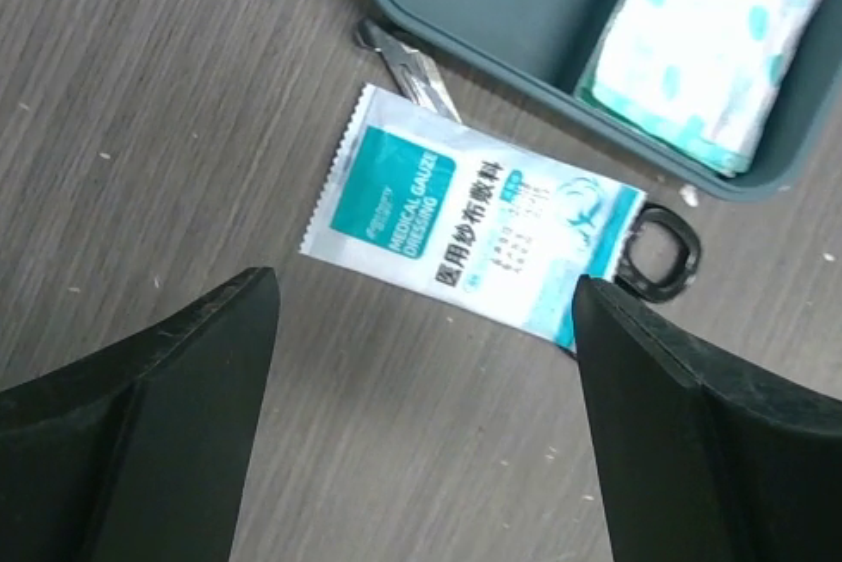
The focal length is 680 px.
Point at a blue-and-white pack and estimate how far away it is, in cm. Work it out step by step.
Pixel: (438, 209)
Edge pixels: (332, 167), (611, 276)
Apparent span = √((611 − 332)² + (276 − 167)²) = 300 px
Real span ≈ 9.9 cm
Depth = focal length × real span / apparent span = 680 × 9.9 / 300 = 22.4 cm
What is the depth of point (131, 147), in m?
0.209
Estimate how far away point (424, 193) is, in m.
0.219
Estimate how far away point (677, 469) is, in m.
0.087
